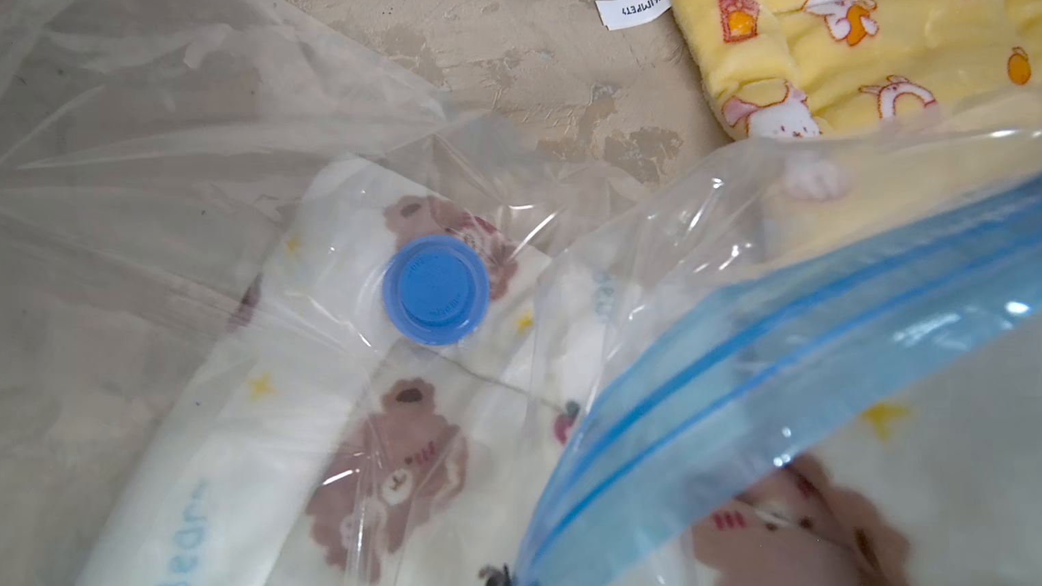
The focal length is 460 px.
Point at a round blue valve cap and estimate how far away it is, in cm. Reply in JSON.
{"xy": [437, 279], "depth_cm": 23.2}
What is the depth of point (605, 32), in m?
0.322
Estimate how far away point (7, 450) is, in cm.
22.4
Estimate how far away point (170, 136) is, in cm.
26.6
